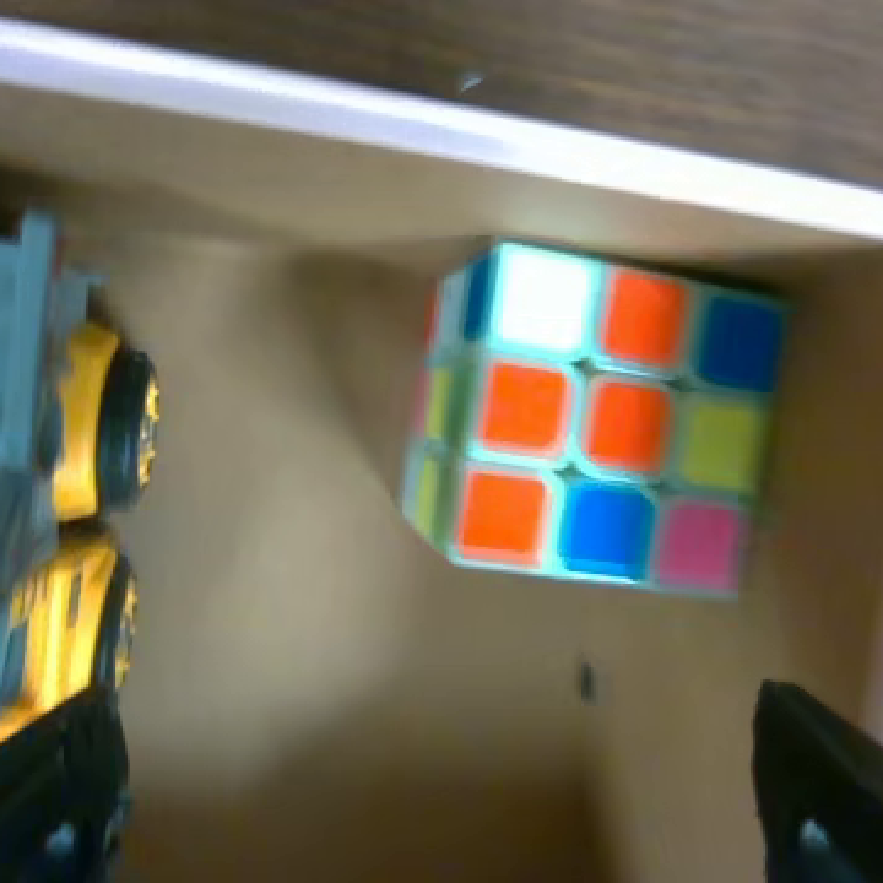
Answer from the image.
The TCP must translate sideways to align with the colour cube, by 3.2 cm right.
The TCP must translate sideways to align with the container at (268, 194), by 2.4 cm left.
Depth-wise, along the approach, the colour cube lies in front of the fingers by 6.1 cm.
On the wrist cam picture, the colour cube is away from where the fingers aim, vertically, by 2.3 cm up.
